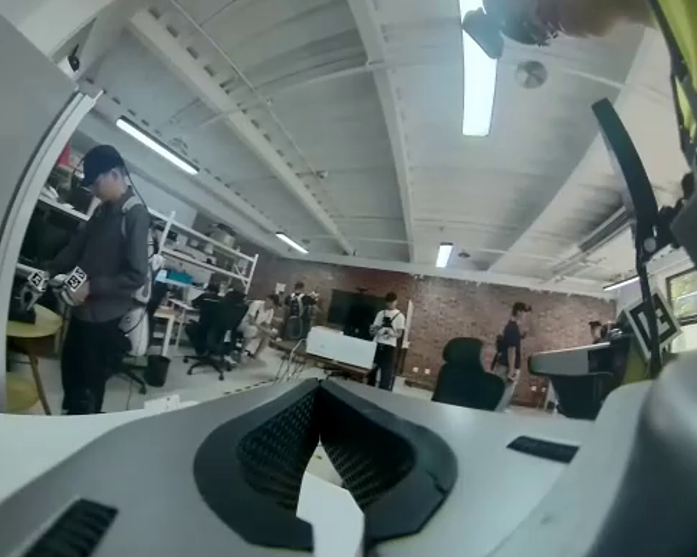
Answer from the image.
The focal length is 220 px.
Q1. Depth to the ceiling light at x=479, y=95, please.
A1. Approx. 3.1 ft

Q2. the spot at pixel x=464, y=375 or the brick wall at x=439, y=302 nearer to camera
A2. The spot at pixel x=464, y=375

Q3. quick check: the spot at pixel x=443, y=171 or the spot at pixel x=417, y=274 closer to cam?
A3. The spot at pixel x=443, y=171

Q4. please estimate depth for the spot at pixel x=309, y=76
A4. Approx. 4.5 ft

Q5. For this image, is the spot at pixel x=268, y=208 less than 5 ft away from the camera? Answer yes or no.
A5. No

